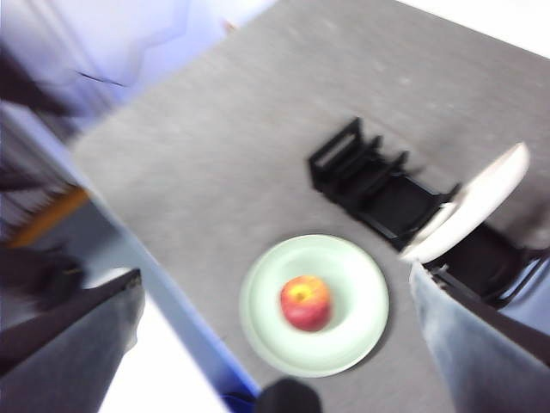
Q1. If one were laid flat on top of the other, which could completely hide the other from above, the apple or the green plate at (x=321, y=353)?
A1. the green plate

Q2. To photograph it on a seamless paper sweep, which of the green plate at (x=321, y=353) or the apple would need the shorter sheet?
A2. the apple

